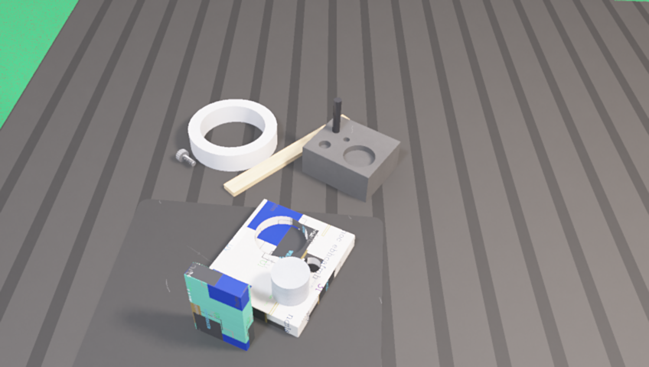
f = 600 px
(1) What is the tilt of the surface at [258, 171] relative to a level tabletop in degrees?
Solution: 0°
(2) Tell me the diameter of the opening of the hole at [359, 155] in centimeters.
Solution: 3.5 cm
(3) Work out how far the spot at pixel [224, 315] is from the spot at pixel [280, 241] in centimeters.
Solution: 12.6 cm
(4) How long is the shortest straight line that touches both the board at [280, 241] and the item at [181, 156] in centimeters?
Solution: 10.4 cm
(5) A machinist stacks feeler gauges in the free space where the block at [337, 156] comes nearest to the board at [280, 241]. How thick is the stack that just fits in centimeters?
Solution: 6.1 cm
